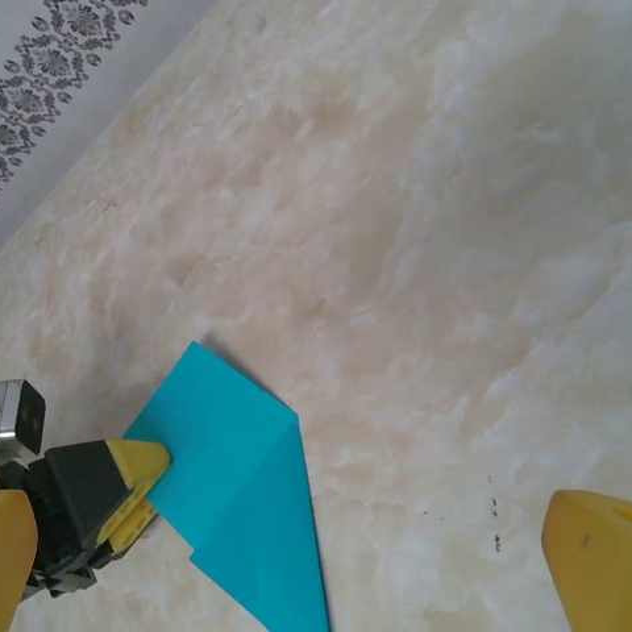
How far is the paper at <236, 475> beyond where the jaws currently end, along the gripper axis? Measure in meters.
0.164 meters
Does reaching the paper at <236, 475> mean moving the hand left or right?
Left
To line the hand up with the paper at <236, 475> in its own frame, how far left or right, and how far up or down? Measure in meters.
0.030 meters left, 0.140 meters down
